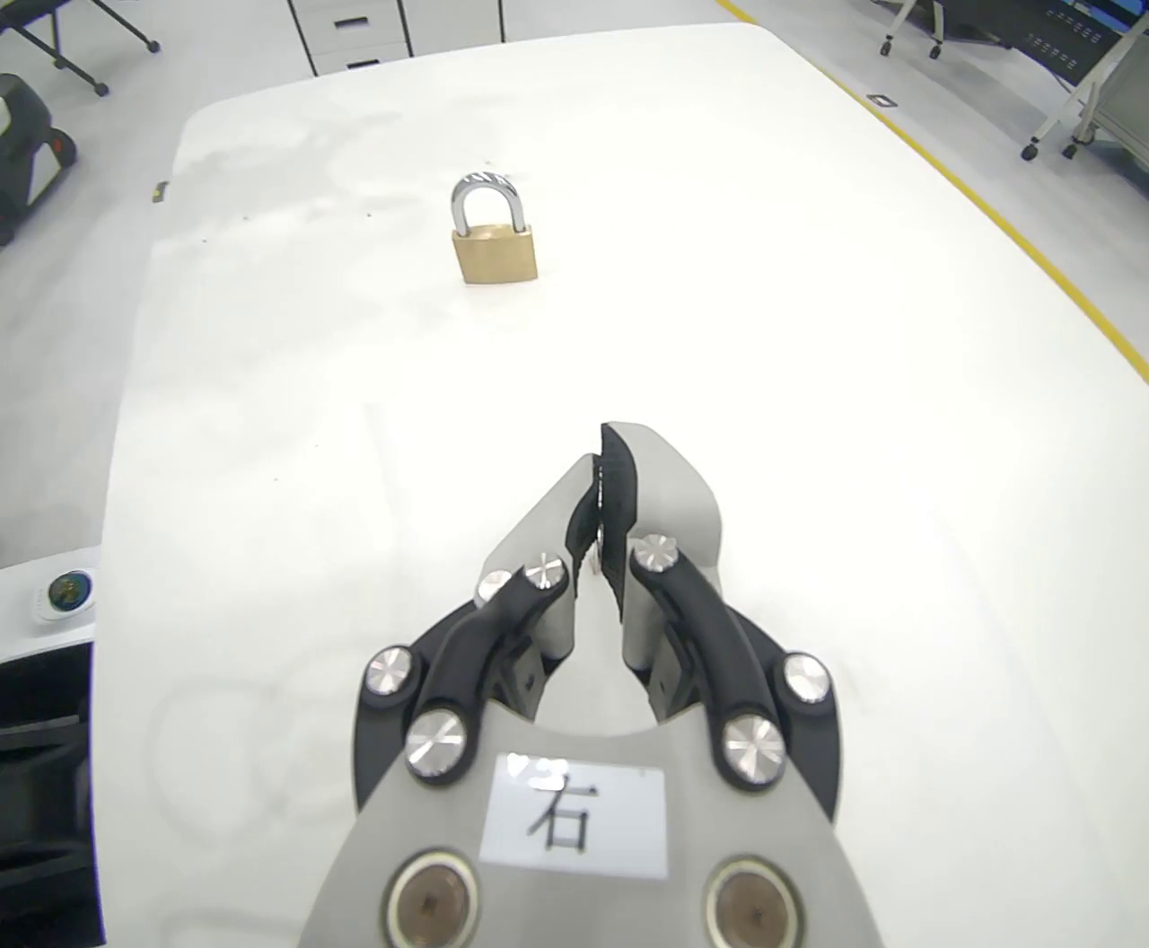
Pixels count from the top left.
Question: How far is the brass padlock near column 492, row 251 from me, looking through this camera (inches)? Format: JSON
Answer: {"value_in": 9.4}

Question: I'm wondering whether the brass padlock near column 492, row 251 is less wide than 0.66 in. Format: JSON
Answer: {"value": false}

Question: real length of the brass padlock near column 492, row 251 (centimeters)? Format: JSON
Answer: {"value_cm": 5.7}

